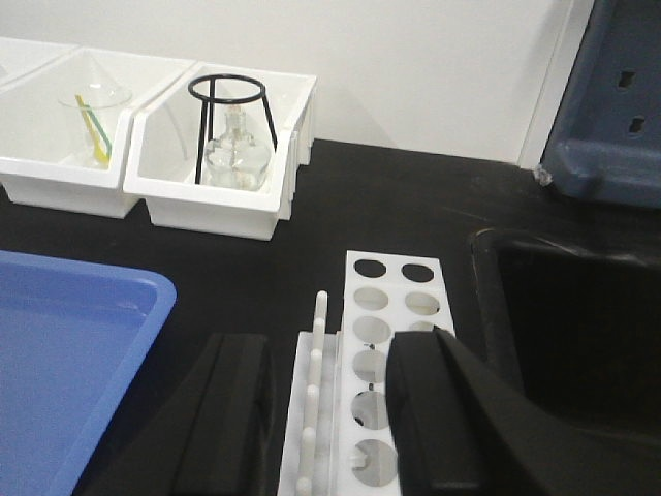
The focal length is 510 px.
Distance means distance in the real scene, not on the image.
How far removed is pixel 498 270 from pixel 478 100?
0.899ft

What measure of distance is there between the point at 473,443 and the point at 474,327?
38.8cm

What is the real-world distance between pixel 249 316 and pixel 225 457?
14.88 inches

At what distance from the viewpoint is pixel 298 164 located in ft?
2.163

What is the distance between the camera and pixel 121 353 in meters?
0.401

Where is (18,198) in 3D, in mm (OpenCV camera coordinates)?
(-336, -38, 555)

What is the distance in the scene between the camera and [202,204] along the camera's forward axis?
495 millimetres

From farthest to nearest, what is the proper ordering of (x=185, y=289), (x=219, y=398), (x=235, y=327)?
(x=185, y=289) > (x=235, y=327) > (x=219, y=398)

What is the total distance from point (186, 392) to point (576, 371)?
1.976 ft

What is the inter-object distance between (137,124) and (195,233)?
12.2cm

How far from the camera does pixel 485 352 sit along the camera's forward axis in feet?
1.428

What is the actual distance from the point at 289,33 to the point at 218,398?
2.162ft

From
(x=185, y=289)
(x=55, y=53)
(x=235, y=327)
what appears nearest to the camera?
(x=235, y=327)

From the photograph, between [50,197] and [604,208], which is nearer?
[50,197]

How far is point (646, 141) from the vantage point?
65.9 centimetres

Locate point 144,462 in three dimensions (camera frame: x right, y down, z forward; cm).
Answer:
(-2.7, 3.3, 7.4)

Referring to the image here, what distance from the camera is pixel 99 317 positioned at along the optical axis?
42.9 cm

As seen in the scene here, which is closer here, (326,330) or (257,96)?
(326,330)

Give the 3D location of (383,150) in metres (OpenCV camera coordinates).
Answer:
(0.076, -0.120, 0.738)

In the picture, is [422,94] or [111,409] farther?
[422,94]

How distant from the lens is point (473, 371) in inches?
3.86

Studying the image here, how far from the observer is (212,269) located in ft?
1.624

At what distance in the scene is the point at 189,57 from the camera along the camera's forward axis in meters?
0.718
